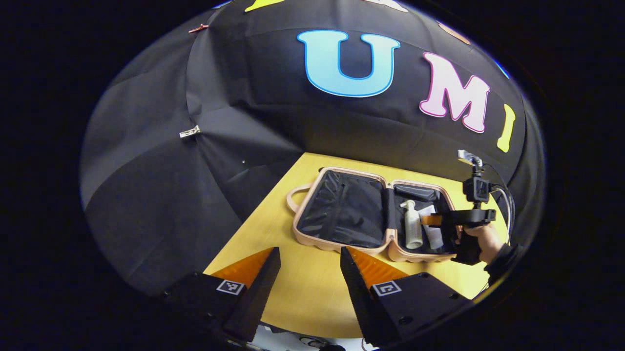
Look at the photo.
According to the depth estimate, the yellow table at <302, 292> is 10.1 inches from the camera.
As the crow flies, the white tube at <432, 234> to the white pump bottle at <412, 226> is 2.8 inches.
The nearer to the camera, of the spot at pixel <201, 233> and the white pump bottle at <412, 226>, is the white pump bottle at <412, 226>.
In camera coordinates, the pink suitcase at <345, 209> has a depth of 16.5 inches.
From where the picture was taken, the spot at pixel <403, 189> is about 18.9 inches away.
